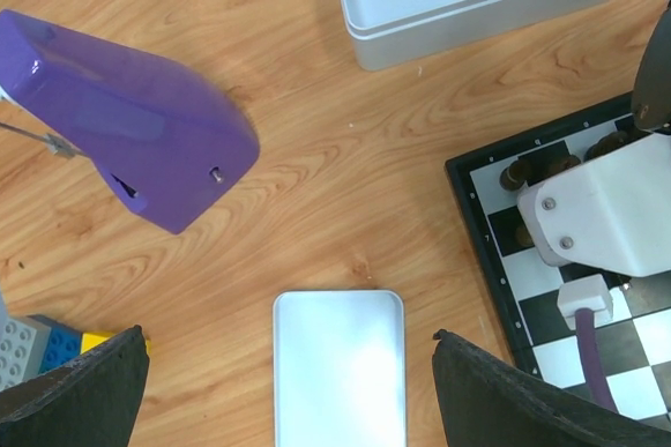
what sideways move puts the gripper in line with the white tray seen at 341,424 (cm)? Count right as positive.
3.7

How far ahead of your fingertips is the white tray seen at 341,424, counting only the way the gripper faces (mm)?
77

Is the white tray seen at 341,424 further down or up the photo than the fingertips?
down

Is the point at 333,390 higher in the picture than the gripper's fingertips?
no

